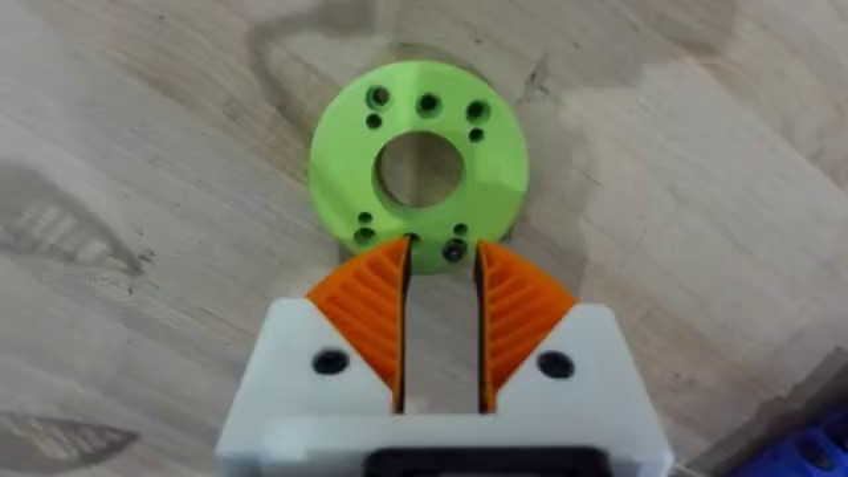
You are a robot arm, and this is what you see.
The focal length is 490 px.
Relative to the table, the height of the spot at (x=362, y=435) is 0.140 meters.
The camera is 0.208 meters above the table.
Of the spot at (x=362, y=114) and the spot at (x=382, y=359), the spot at (x=362, y=114) is lower.
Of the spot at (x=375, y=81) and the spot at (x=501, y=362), the spot at (x=375, y=81) is lower.
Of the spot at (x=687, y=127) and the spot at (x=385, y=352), the spot at (x=385, y=352) is higher.
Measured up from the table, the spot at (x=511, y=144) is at 0.020 meters.
